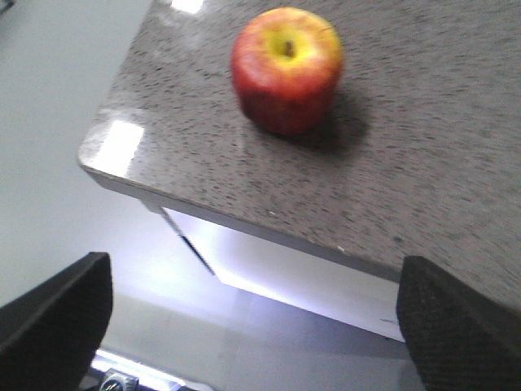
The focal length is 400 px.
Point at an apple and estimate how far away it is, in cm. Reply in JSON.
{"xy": [286, 52], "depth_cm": 23.4}
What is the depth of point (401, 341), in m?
0.85
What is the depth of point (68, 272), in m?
0.10
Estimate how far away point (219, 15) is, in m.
0.32
